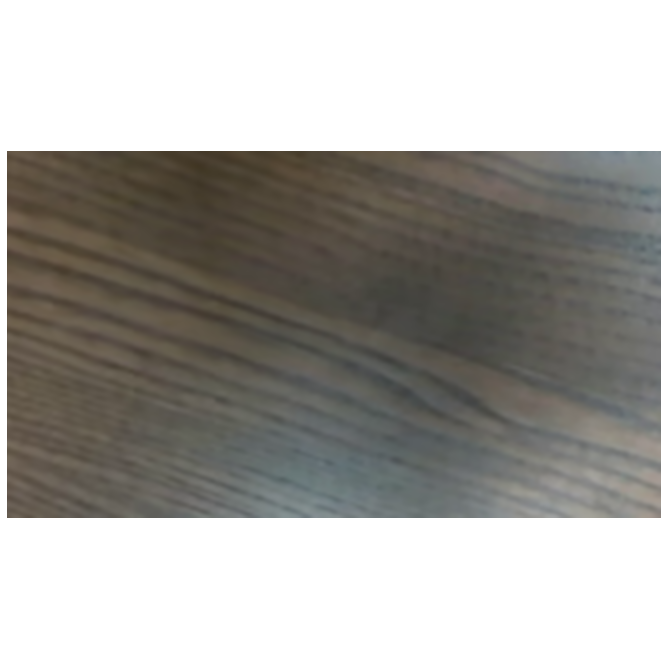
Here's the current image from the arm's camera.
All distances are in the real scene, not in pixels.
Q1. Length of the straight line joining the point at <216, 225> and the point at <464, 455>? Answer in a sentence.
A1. The point at <464, 455> lies at a distance from the point at <216, 225> of about 8.8 centimetres.

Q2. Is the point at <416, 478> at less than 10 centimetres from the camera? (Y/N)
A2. N

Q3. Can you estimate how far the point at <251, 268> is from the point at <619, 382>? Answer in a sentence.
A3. The real-world distance between the point at <619, 382> and the point at <251, 268> is approximately 9.9 centimetres.

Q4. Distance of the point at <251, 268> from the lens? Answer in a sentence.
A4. From the viewpoint of this photo, the point at <251, 268> is 21.7 centimetres away.

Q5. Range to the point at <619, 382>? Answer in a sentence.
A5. The range from the camera to the point at <619, 382> is 20.6 centimetres.

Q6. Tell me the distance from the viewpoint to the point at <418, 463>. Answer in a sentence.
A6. From where the picture was taken, the point at <418, 463> is about 22.4 centimetres away.

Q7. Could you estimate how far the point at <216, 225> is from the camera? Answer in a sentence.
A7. In this image, the depth of the point at <216, 225> is roughly 21.5 centimetres.

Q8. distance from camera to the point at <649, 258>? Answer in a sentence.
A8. The point at <649, 258> is at a depth of 19.5 centimetres.

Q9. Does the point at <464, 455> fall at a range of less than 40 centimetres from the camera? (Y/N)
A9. Y

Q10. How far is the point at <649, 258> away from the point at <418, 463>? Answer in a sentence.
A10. The direct distance between the point at <649, 258> and the point at <418, 463> works out to 8.2 centimetres.

